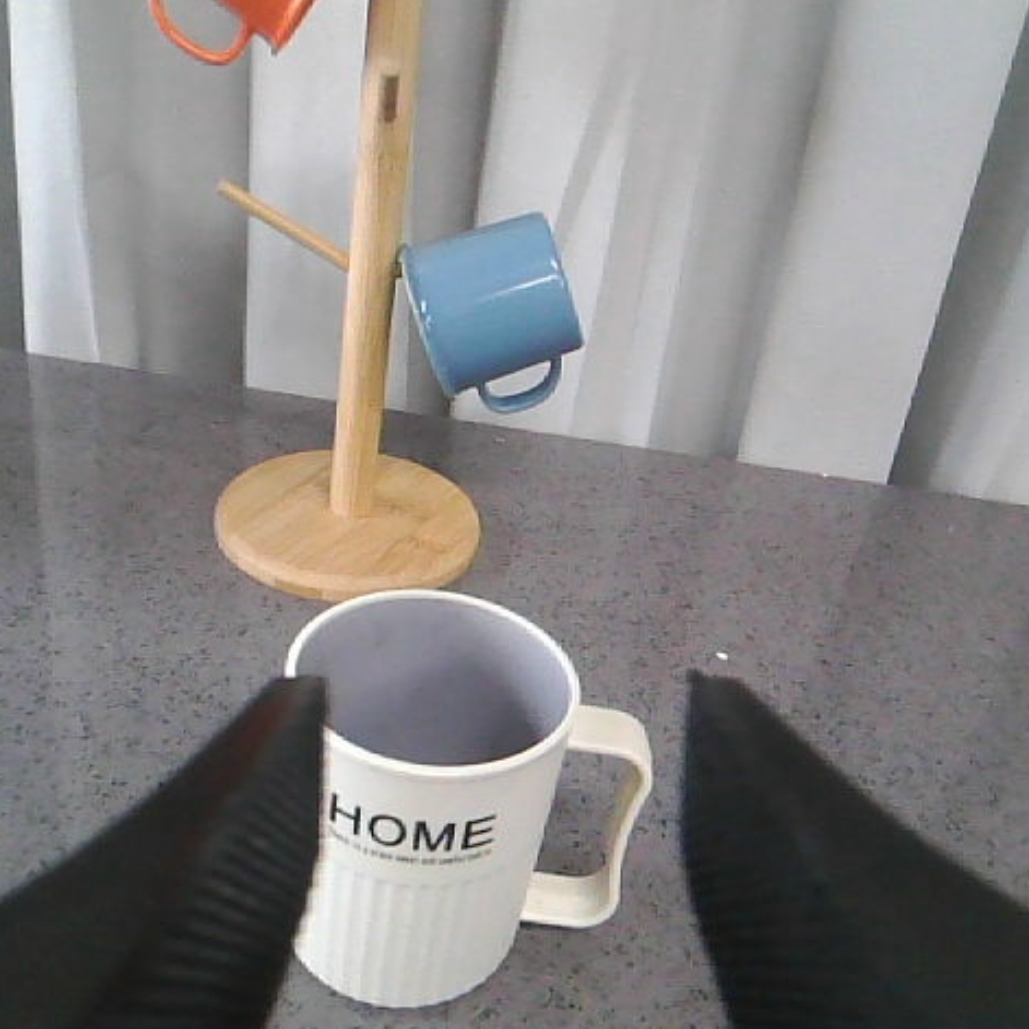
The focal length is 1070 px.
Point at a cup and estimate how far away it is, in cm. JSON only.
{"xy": [457, 711], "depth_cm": 35.5}
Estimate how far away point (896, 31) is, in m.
0.551
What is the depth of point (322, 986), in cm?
32.0
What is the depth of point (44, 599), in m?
0.462
